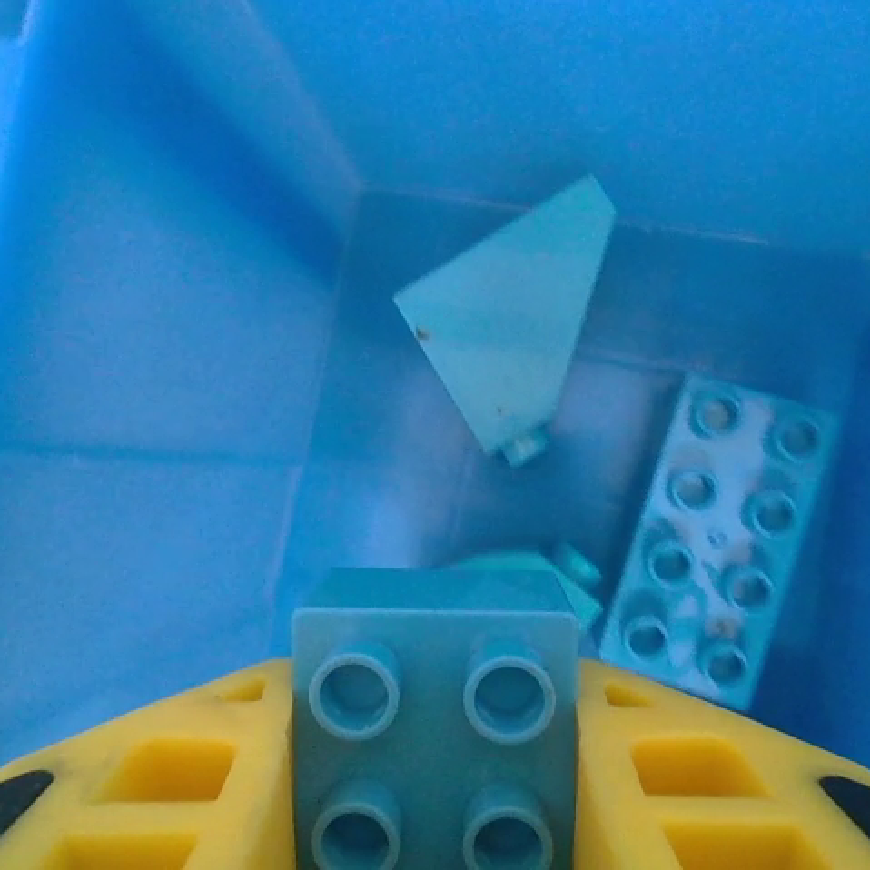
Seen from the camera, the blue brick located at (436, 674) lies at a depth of 7.2 cm.
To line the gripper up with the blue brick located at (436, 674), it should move 0.0 cm to the right and 1.9 cm up.
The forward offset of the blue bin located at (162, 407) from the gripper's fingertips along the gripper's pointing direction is 3.5 cm.
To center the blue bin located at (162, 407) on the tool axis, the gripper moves 4.3 cm to the left and 2.7 cm up.
